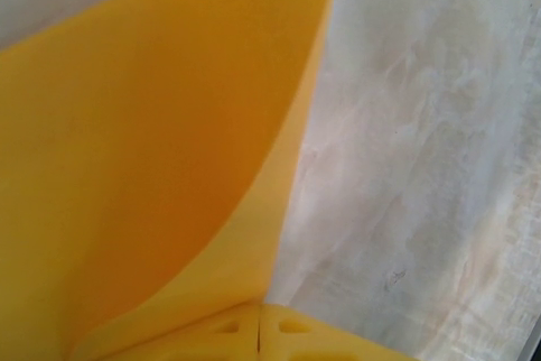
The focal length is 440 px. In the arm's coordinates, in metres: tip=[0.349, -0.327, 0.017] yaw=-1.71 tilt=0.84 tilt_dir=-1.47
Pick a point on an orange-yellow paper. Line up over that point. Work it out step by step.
Orange-yellow paper: at (99, 174)
Where the gripper would land: (250, 320)
Error right in the image ≈ -0.030 m
Error up in the image ≈ 0.040 m
Image right, in the arm's axes = (cos(yaw), sin(yaw)) = (cos(-1.71), sin(-1.71)) = (-0.139, -0.990)
Image up, in the arm's axes = (-sin(yaw), cos(yaw)) = (0.990, -0.139)
Move = error right · image right + error up · image up = -0.030 · (-0.139, -0.990) + 0.040 · (0.990, -0.139) = (0.044, 0.024) m
Goal = tip + move = (0.349, -0.327) + (0.044, 0.024) = (0.393, -0.303) m
Distance to move = √(0.044² + 0.024²) = 0.050 m
Lined up before moving (within 0.02 m)? 0.050 ≥ 0.02, so no
